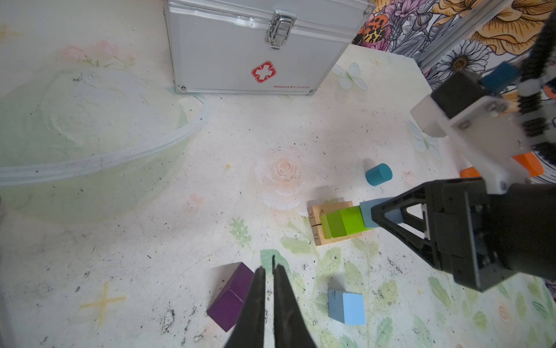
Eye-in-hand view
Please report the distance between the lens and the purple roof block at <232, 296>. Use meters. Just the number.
0.19
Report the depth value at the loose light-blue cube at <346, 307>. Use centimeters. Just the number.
23
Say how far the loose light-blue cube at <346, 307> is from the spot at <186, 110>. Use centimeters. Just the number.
32
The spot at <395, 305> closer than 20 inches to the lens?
Yes.
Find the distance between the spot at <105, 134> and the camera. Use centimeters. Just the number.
23
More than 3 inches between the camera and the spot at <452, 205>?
Yes.
